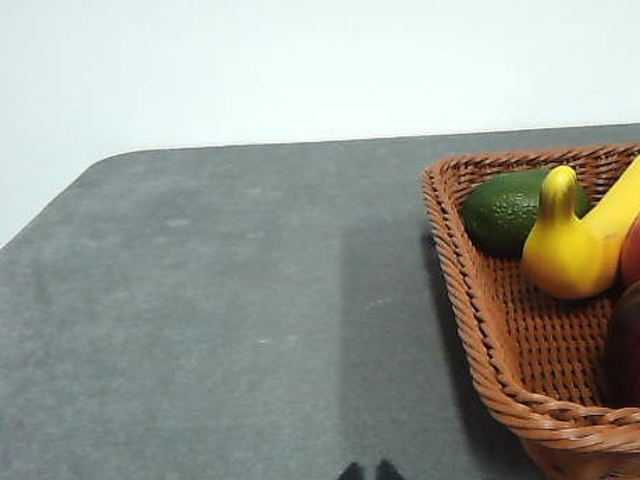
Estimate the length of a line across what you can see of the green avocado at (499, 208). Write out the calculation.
True span: about 5.3 cm
Edges: (488, 251), (510, 172)
Span in the image = sqrt((510 - 488)^2 + (251 - 172)^2) = 82 px
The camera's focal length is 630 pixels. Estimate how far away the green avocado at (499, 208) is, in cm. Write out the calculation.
Depth = focal length * true span / span in the image = 630 * 5.3 / 82 = 40.7 cm
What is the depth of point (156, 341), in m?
0.378
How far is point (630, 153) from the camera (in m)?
0.443
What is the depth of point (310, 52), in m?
0.653
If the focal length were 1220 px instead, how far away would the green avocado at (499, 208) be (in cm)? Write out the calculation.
Depth = focal length * true span / span in the image = 1220 * 5.3 / 82 = 78.9 cm
